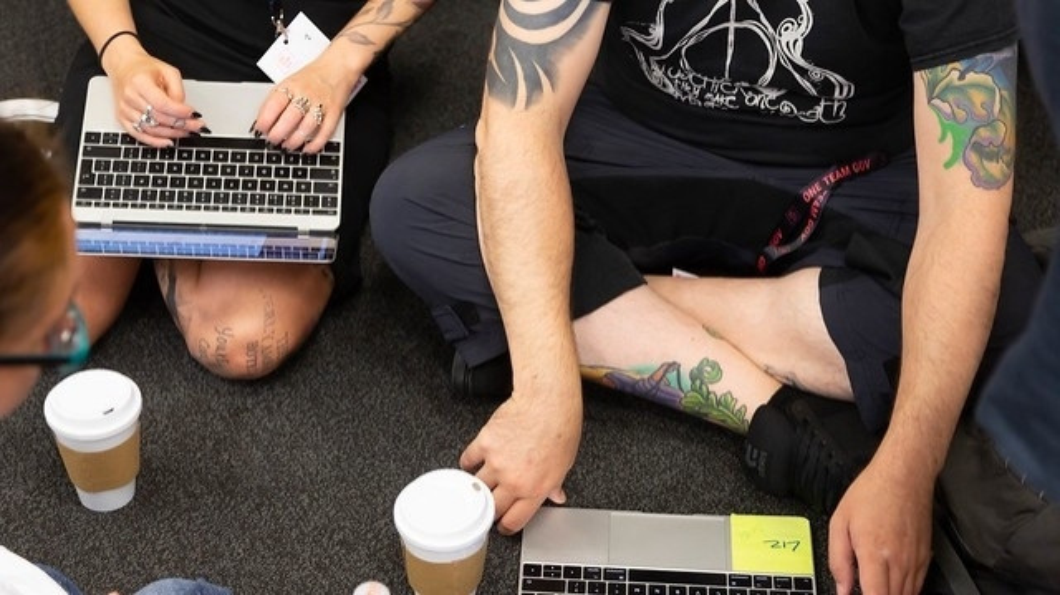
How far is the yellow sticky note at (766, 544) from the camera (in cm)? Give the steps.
Opposite edges: (729, 544), (812, 544)
Real size: about 9.2 cm
Apparent size = 812 - 729 = 83 px
Focal length: about 1440 px
Depth = focal length * real size / apparent size = 1440 * 9.2 / 83 = 159.6 cm
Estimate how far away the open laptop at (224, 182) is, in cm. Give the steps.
Opposite edges: (74, 165), (342, 177)
Real size: about 32.8 cm
Apparent size = sqrt((342 - 74)^2 + (177 - 165)^2) = 268 px
Depth = focal length * real size / apparent size = 1440 * 32.8 / 268 = 176.2 cm
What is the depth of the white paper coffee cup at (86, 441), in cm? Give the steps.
Opposite edges: (94, 369), (94, 511)
Real size: about 14.9 cm
Apparent size = 511 - 369 = 142 px
Depth = focal length * real size / apparent size = 1440 * 14.9 / 142 = 151.1 cm
